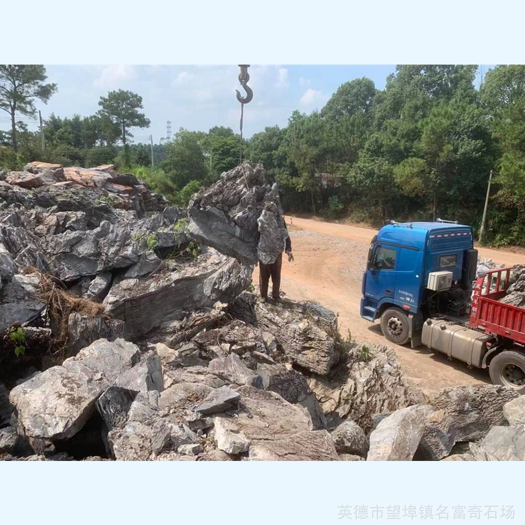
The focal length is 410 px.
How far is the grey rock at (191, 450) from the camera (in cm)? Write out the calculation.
Edge pixels: (176, 451), (202, 449)
True size ≈ 21.5 cm
Apparent size = √((202 − 176)² + (451 − 449)²) = 26 px
Depth = focal length × true size ÷ apparent size = 410 × 21.5 ÷ 26 = 339.0 cm
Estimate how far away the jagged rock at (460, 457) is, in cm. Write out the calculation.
Edge pixels: (439, 460), (476, 460)
True size ≈ 38.1 cm
Apparent size = 476 − 439 = 37 px
Depth = focal length × true size ÷ apparent size = 410 × 38.1 ÷ 37 = 422.2 cm
